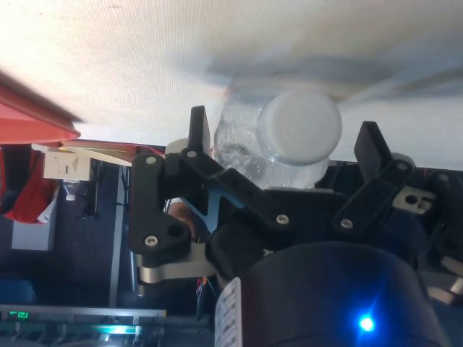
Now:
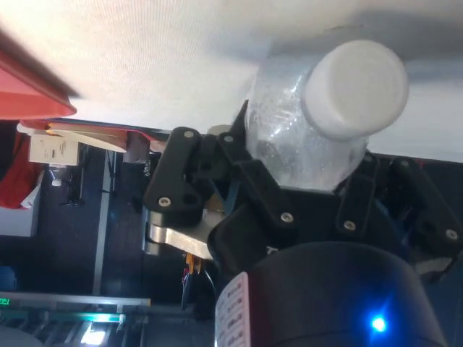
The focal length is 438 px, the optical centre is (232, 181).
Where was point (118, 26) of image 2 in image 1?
[103, 73]
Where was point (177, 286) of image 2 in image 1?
[192, 297]
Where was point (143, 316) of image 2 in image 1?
[159, 327]
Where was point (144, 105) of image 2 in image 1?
[142, 127]
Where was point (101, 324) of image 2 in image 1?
[118, 336]
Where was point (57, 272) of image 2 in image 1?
[74, 285]
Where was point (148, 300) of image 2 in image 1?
[164, 311]
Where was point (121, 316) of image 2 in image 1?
[138, 327]
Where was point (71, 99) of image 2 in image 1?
[75, 124]
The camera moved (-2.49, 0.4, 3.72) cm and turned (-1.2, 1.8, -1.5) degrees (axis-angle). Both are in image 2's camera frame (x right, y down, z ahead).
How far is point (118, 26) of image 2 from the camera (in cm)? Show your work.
In image 1: (103, 73)
Lens distortion: small
Corrected for the turn = (103, 73) rotated by (1.2, -1.8, 1.5) degrees = (90, 59)
Parallax in y = 59 - 26 = 33 px
Pixels from centre = 59 - 181 = -122 px
Depth = (focal length * move down - pixels from centre * move ahead) / parallax = (438 * 0.4 - (-122) * 3.72) / 33 = (175.2 - (-453.84)) / 33 = 629.04 / 33 = 19.1 cm
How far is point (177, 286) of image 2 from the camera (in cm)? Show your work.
In image 1: (192, 297)
Lens distortion: small
Corrected for the turn = (192, 297) rotated by (1.2, -1.8, 1.5) degrees = (175, 286)
Parallax in x = 175 - 177 = -2 px, too small to triangulate
Estimated depth: about 448.1 cm
